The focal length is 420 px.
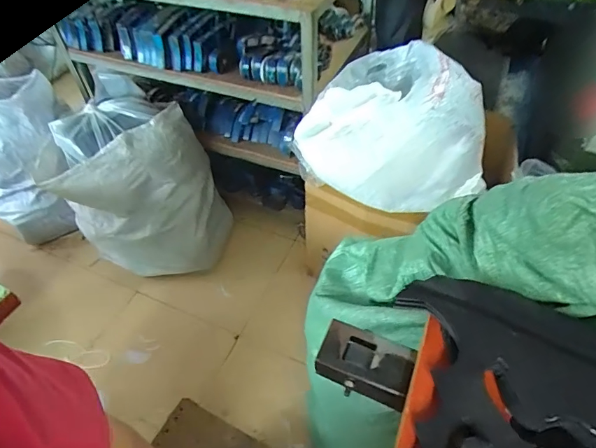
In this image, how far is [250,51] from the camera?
4.587 ft

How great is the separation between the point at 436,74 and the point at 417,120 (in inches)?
8.28

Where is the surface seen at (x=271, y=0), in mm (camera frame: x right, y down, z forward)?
(-68, -564, 1053)

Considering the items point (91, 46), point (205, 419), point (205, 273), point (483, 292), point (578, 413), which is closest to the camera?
point (578, 413)

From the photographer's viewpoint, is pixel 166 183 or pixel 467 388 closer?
pixel 467 388

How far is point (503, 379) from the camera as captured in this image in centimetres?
43.0

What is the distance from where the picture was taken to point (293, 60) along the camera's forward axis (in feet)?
4.355

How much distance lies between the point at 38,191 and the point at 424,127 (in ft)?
4.484

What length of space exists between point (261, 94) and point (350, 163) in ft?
1.388

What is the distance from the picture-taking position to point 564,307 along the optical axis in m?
0.496

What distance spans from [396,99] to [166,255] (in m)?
0.984

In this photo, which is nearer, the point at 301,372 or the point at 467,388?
the point at 467,388

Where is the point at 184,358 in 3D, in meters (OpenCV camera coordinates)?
(-0.425, 0.501, 1.561)

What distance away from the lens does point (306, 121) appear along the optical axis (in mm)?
1145

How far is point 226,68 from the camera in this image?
1292 mm

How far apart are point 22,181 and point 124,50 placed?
0.560 meters

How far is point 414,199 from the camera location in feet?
3.871

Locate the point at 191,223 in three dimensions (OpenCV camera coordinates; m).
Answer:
(-0.391, -0.001, 1.530)

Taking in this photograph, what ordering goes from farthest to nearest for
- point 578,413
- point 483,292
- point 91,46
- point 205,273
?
1. point 205,273
2. point 91,46
3. point 483,292
4. point 578,413

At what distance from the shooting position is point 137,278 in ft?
5.483

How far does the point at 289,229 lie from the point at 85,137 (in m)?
0.841

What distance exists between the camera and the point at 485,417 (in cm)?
41.7

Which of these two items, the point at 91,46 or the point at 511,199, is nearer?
the point at 511,199
